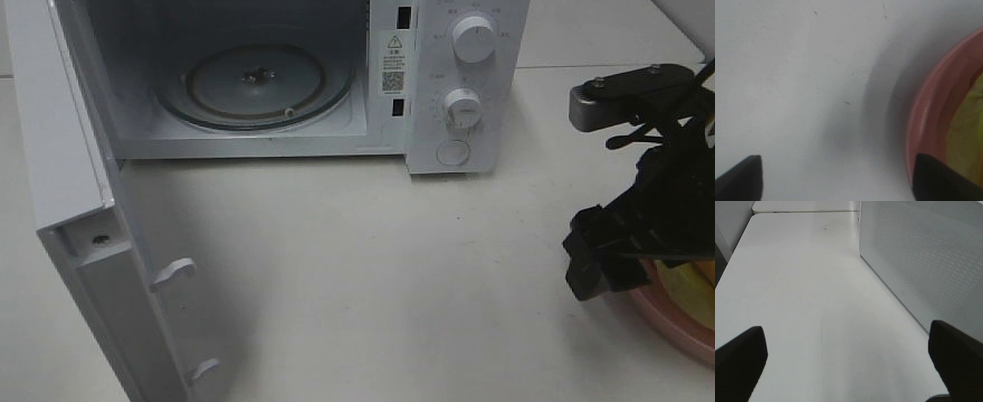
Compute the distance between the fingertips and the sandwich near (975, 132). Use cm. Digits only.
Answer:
12.8
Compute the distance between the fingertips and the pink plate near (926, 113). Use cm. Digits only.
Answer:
12.6
